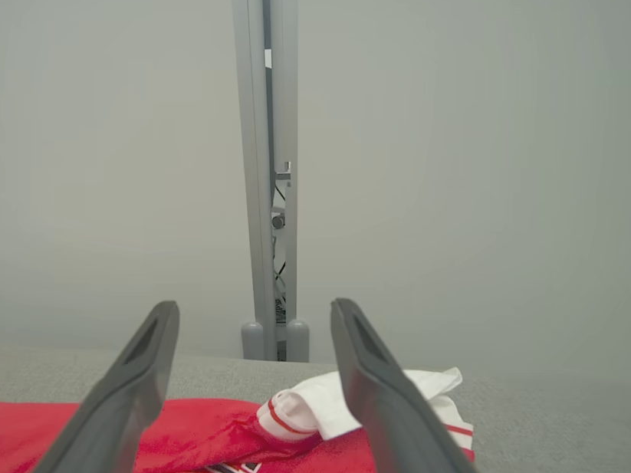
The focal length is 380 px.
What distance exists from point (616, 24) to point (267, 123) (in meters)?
0.404

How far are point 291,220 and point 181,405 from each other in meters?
0.329

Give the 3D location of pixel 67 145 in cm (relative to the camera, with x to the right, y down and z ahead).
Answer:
(-35.1, -13.2, 49.0)

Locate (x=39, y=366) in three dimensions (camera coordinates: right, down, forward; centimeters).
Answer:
(-26.2, 12.5, 31.8)

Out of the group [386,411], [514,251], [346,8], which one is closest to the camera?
[386,411]

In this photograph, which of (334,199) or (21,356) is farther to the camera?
(334,199)

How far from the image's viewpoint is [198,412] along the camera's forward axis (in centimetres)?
26.2

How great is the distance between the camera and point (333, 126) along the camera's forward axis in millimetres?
506

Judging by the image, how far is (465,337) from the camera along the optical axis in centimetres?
61.9

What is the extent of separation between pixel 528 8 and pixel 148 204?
525mm

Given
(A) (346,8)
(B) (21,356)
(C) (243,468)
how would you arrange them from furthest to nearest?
(A) (346,8)
(B) (21,356)
(C) (243,468)

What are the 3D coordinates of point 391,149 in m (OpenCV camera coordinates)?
(0.095, -0.112, 0.517)

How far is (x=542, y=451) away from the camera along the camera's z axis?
11.48 inches

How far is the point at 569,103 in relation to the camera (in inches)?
19.48

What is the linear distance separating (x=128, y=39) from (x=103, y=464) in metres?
0.528

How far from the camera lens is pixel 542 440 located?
0.303 meters

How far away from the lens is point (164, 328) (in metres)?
0.087

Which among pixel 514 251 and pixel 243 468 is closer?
pixel 243 468

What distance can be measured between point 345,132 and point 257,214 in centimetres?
16.4

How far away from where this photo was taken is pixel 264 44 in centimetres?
47.8

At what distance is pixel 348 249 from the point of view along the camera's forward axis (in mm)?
568

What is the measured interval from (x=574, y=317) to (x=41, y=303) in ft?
2.744

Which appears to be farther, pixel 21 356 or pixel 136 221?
pixel 136 221
